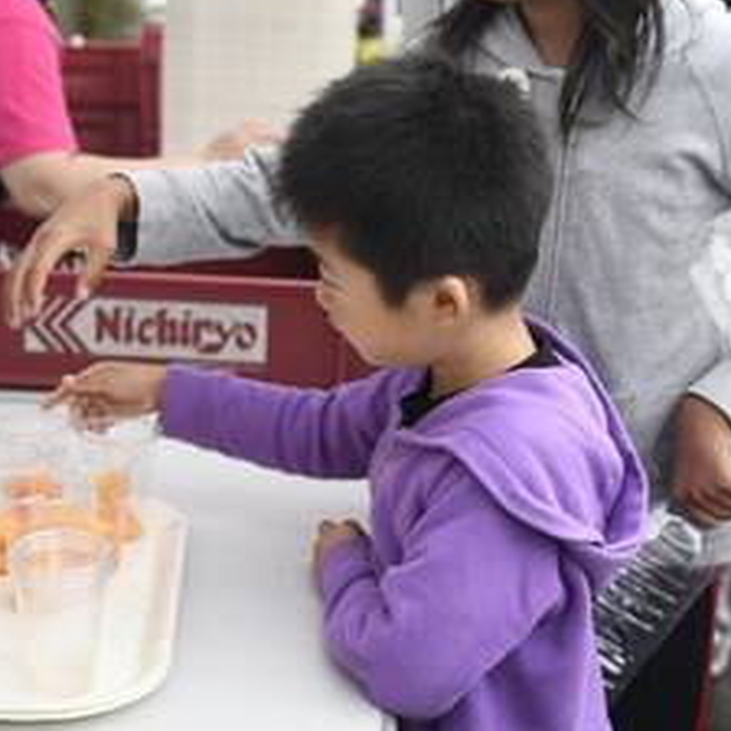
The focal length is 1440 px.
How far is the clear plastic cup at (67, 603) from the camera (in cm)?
126.3
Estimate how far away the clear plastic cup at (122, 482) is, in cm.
158.4
